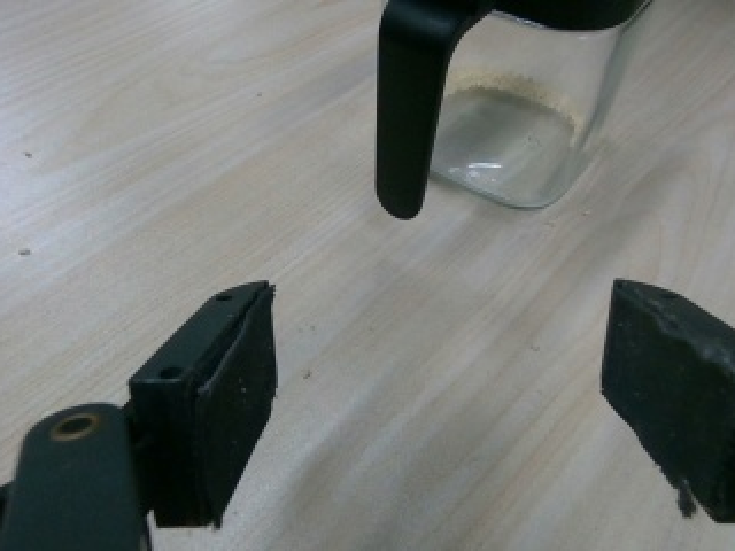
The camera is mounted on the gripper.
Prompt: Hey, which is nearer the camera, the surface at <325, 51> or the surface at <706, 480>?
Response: the surface at <706, 480>

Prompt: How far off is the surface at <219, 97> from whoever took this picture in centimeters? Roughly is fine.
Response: 22 centimeters

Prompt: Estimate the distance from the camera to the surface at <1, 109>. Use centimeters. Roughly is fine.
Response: 22 centimeters

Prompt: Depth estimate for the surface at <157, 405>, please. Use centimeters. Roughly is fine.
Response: 7 centimeters

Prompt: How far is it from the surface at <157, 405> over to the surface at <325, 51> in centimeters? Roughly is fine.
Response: 21 centimeters

